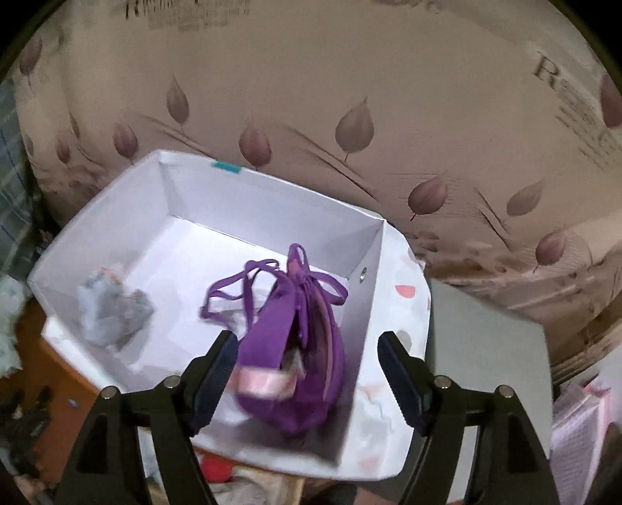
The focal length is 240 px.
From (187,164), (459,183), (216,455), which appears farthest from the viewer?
(459,183)

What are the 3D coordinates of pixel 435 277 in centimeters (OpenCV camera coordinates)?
(26.3, 1.9, 44.0)

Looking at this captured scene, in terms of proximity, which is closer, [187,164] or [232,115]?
[187,164]

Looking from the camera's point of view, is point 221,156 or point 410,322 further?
point 221,156

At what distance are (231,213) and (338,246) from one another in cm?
14.0

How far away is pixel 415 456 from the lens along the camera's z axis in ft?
0.783

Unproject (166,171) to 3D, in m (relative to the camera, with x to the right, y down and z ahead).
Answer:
(-0.185, -0.128, 0.257)

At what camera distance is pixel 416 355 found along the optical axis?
0.290 m

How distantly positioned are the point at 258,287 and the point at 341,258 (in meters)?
0.108

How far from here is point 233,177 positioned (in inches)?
9.70

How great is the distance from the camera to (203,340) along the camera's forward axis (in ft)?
0.777

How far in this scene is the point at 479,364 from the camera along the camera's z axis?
12.65 inches

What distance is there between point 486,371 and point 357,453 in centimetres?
29.9

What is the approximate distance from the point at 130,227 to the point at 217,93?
0.764 ft

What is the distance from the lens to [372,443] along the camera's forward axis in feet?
0.666

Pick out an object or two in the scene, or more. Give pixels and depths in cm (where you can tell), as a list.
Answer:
- purple bra [296,350]
- grey-blue crumpled garment [113,315]
- open white box [272,209]: 26.5 cm

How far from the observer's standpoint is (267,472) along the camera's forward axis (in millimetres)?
177

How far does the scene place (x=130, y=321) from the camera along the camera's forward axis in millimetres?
204
